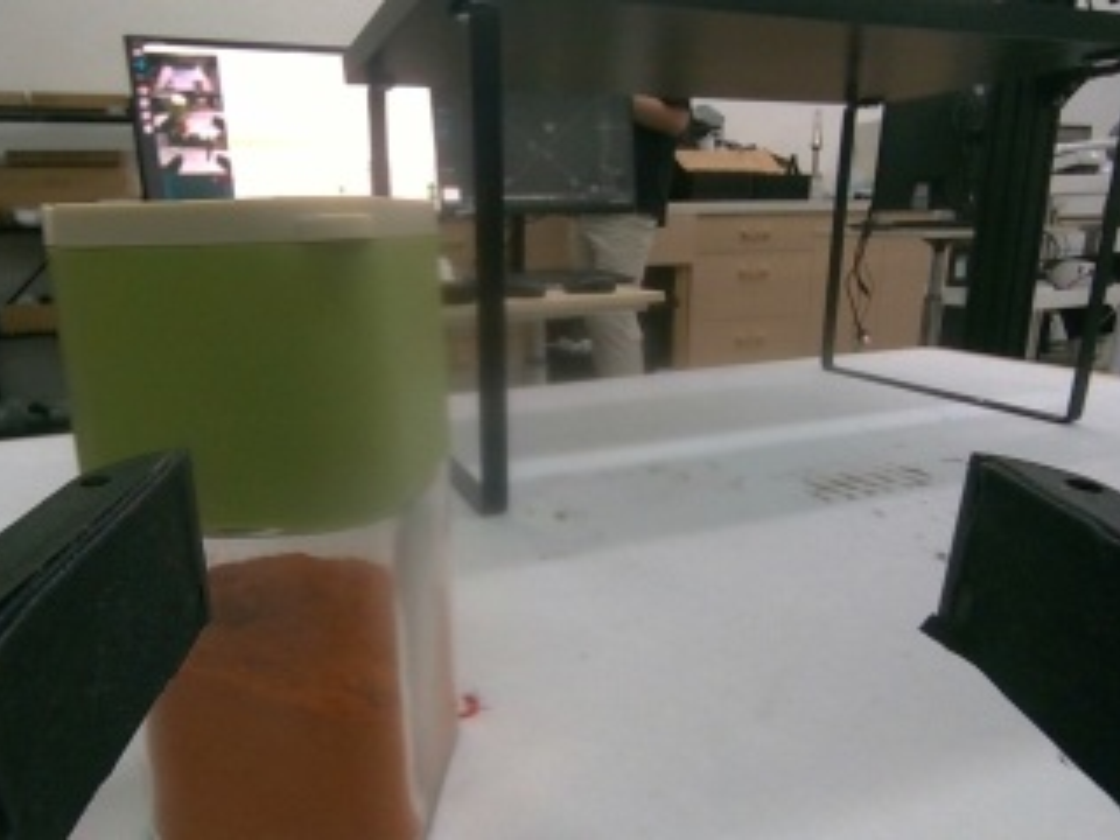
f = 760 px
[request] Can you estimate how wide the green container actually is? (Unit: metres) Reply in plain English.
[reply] About 0.065 metres, judging by the image.
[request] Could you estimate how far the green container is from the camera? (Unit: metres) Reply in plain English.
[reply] About 0.116 metres.
